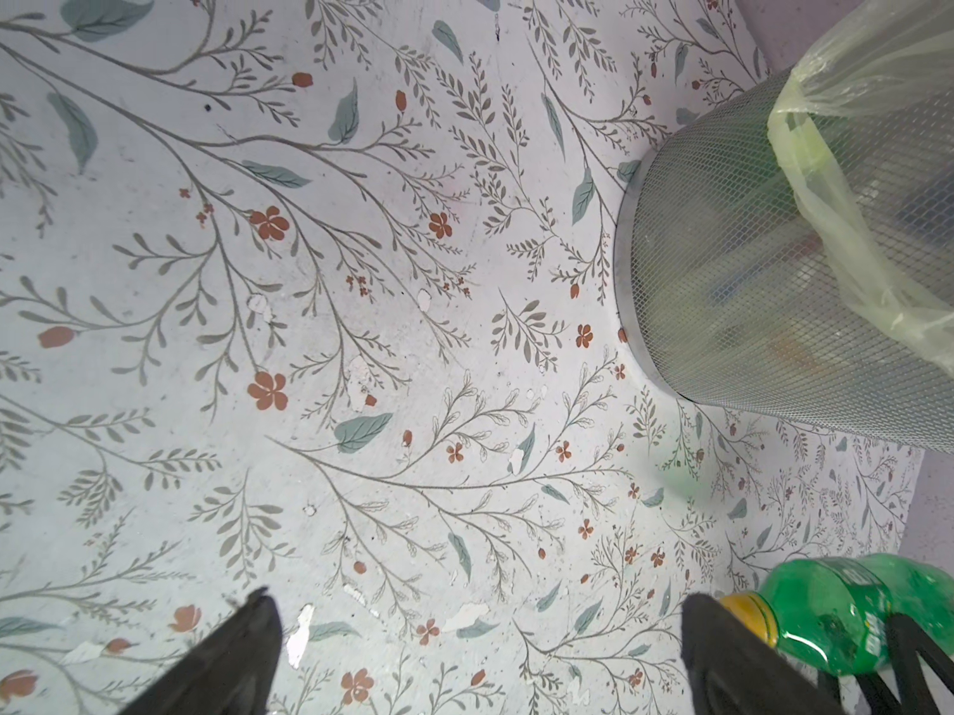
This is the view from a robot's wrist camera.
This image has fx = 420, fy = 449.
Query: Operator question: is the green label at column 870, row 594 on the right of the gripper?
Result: Yes.
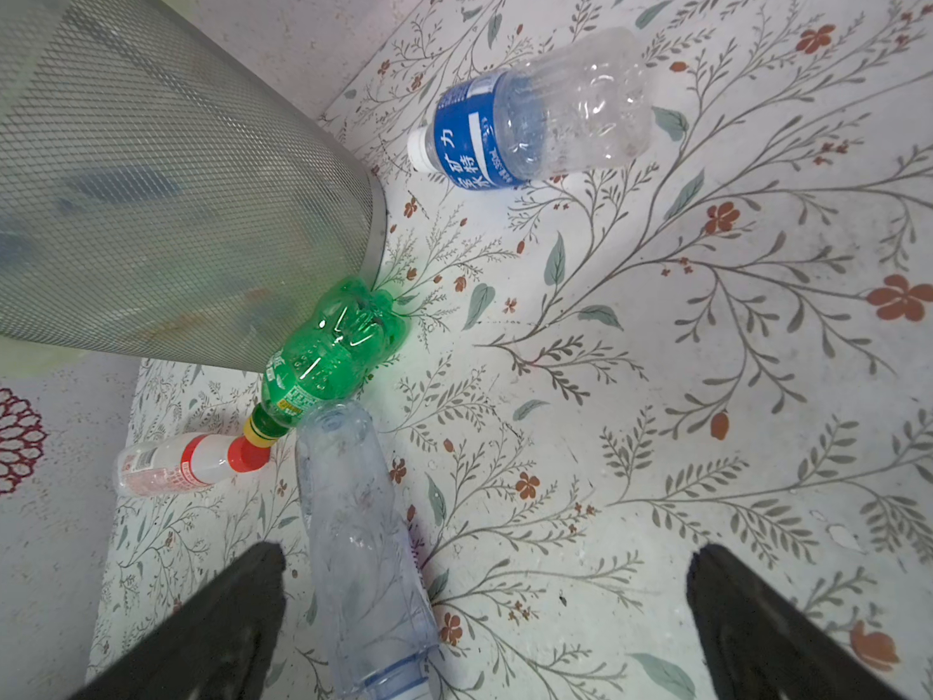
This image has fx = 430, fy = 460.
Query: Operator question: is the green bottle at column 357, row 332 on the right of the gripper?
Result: No.
